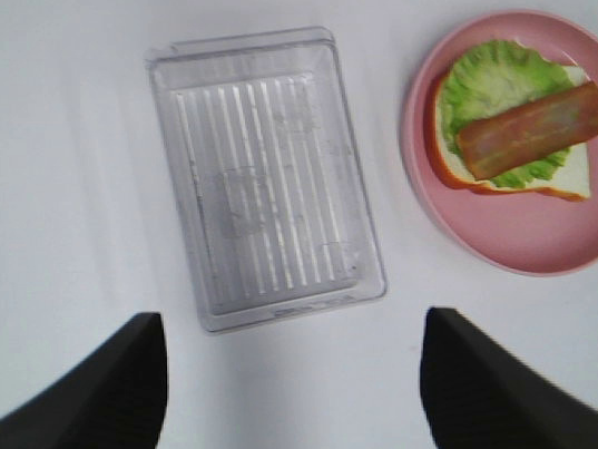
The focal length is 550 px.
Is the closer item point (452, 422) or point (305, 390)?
point (452, 422)

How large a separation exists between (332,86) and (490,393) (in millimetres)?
337

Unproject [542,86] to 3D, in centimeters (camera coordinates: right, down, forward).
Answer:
(19.4, -11.0, 44.0)

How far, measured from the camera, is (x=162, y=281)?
0.407 metres

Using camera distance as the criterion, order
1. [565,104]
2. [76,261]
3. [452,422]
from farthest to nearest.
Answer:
1. [565,104]
2. [76,261]
3. [452,422]

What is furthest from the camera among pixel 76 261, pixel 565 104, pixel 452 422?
pixel 565 104

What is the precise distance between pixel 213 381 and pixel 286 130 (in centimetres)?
19.7

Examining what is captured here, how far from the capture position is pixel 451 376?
10.4 cm

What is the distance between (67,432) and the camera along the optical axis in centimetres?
7.4

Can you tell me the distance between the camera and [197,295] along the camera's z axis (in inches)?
16.18

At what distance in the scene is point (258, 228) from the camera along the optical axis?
16.60 inches

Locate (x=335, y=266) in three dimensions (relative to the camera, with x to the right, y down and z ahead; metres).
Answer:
(0.029, 0.033, 0.431)

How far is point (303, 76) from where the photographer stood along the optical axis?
0.433 metres

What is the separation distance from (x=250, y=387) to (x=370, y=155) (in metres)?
0.202

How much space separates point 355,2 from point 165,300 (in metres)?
0.280

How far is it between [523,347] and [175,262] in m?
0.287

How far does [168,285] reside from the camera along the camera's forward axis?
0.408m

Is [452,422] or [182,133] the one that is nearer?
[452,422]

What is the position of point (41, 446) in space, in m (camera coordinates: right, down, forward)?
(-0.032, 0.028, 0.071)

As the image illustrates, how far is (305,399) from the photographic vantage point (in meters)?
0.421

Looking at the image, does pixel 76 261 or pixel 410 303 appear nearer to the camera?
pixel 76 261

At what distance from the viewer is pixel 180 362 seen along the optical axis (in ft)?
1.334

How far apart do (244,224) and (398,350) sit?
0.511ft
